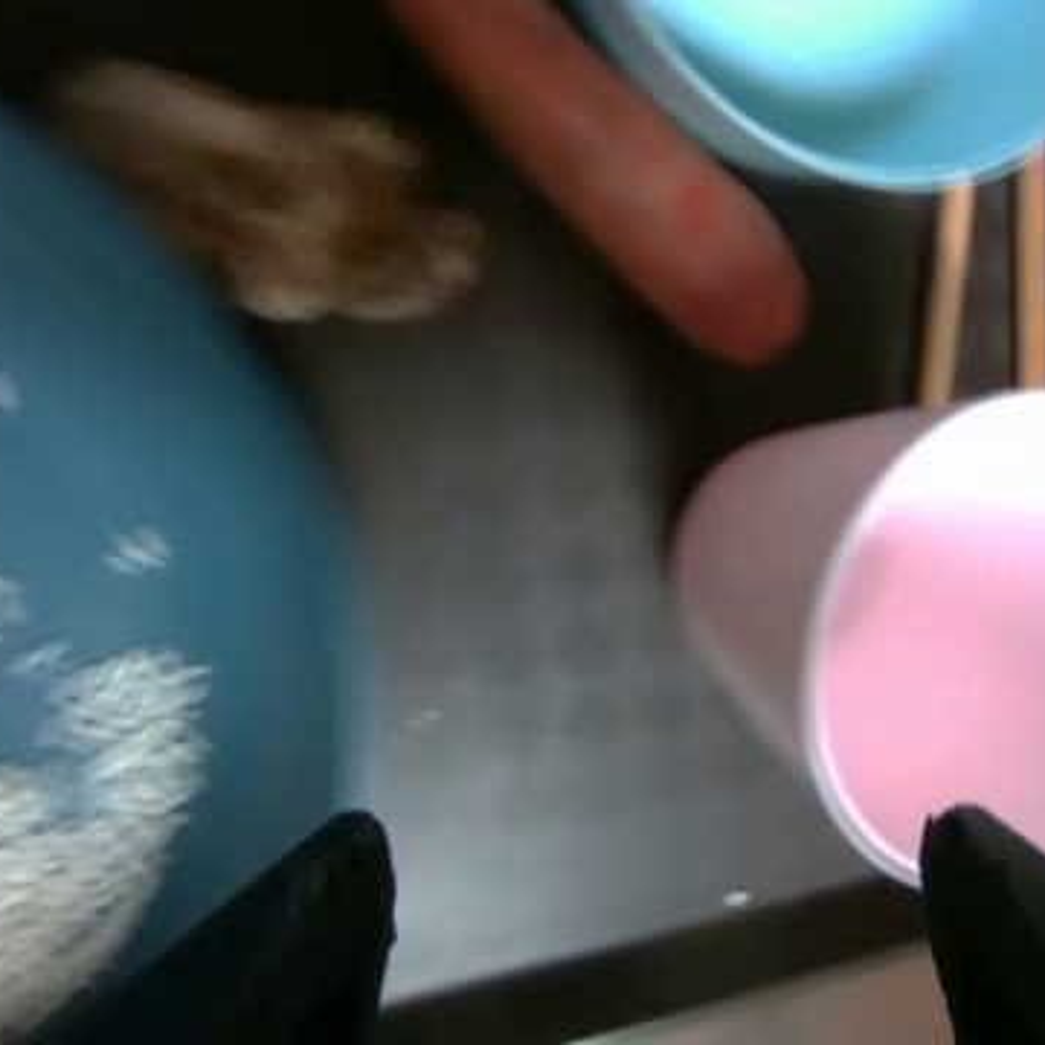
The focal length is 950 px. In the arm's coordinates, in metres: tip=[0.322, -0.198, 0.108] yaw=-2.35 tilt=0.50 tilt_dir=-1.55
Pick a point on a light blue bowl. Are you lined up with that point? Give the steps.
Light blue bowl: at (895, 97)
Spot straight below the gripper: (469, 629)
Offset right in the image ≈ 0.085 m
Offset up in the image ≈ 0.112 m
Image right, in the arm's axes = (cos(yaw), sin(yaw)) = (cos(-2.35), sin(-2.35)) = (-0.703, -0.711)
Image up, in the arm's axes = (-sin(yaw), cos(yaw)) = (0.711, -0.703)
Move = offset right · image right + offset up · image up = 0.085 · (-0.703, -0.711) + 0.112 · (0.711, -0.703) = (0.020, -0.139) m
New position = tip + move = (0.322, -0.198) + (0.020, -0.139) = (0.342, -0.337) m
Distance to move = √(0.020² + (-0.139)²) = 0.140 m
Lined up (within 0.02 m)? 0.140 ≥ 0.02, so no
